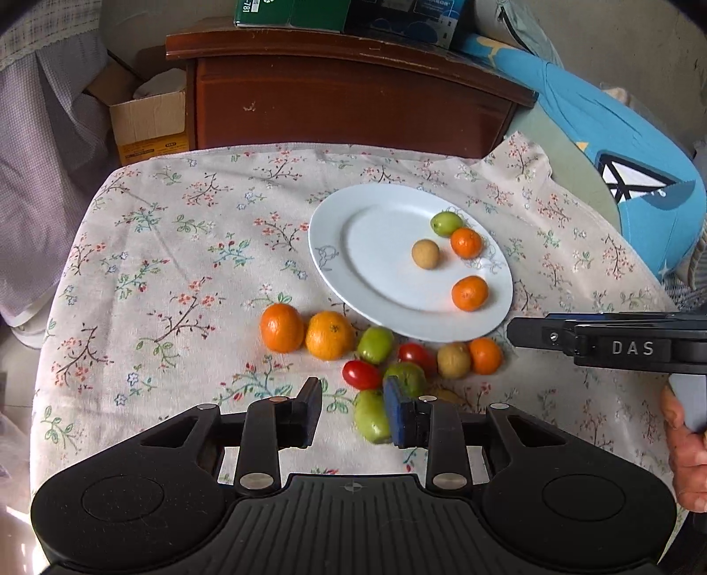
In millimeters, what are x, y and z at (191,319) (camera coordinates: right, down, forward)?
(-122, 11, 225)

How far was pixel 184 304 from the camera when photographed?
0.231 meters

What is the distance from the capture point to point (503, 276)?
31.0 centimetres

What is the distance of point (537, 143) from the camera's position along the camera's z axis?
396 mm

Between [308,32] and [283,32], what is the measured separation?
2.5cm

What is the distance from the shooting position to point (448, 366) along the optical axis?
227 millimetres

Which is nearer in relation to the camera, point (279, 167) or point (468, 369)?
point (468, 369)

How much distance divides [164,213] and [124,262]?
73 mm

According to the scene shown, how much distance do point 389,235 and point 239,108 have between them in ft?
0.749

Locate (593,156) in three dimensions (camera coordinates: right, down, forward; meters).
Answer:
(0.308, -0.190, 0.309)

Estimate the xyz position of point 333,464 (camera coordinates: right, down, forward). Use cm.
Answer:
(-1.3, 9.8, 18.6)

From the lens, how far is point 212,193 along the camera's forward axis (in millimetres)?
317

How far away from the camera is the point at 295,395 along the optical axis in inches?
8.25

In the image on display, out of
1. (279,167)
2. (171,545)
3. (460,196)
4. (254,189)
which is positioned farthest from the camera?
(460,196)

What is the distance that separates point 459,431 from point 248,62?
37.4cm

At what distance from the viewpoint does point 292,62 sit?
0.283 meters

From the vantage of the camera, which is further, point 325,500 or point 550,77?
point 550,77

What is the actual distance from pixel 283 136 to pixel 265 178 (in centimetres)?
7.1

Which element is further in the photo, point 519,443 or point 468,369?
point 468,369

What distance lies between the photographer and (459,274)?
12.19 inches

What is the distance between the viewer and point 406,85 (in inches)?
13.42

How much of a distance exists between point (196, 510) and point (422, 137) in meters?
0.478

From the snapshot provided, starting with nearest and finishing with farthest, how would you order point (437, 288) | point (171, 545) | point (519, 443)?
point (171, 545) → point (519, 443) → point (437, 288)
